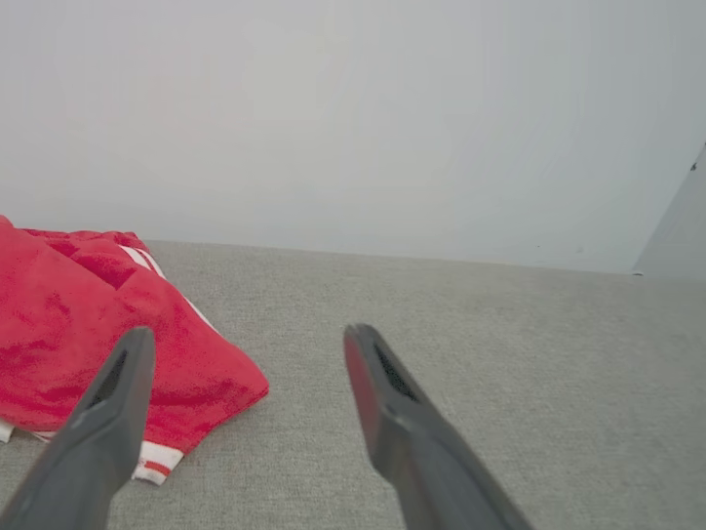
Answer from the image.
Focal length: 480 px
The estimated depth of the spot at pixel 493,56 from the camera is 577 millimetres.
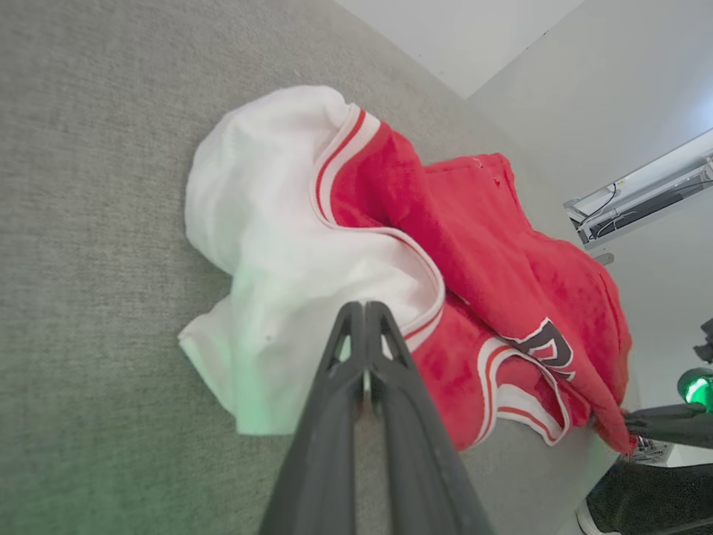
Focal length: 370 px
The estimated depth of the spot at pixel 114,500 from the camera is 109 millimetres.
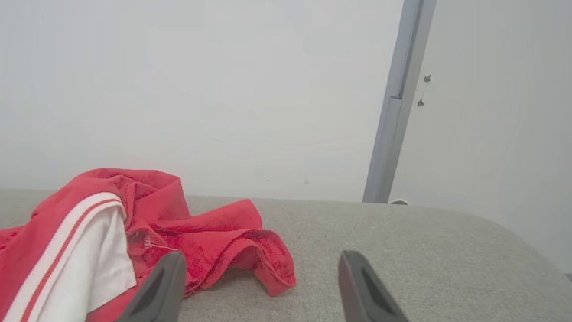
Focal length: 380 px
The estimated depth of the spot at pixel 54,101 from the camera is 516 millimetres.
